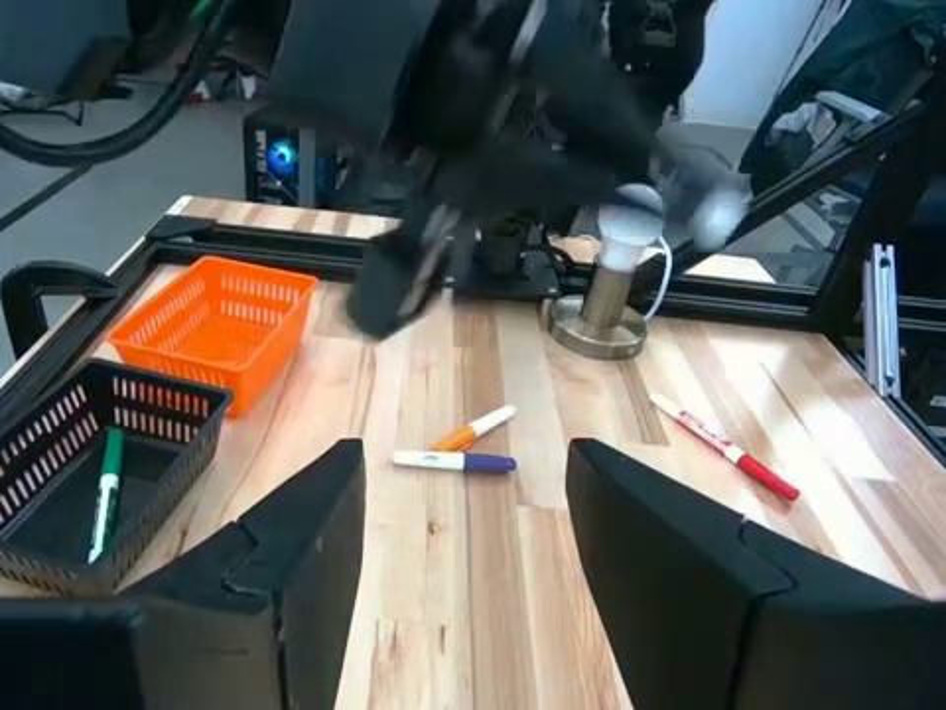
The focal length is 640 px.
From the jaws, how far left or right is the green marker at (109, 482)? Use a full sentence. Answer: I need to move sideways to line up with the green marker at (109, 482), and the move is 21 centimetres left.
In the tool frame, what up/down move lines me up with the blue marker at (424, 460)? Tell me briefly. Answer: It's 17 centimetres down in the gripper's frame.
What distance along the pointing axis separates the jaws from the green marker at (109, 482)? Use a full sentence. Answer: The green marker at (109, 482) lies ahead of the gripper tips, along the gripper axis, by 26 centimetres.
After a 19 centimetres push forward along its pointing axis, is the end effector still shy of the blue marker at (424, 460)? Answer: Yes.
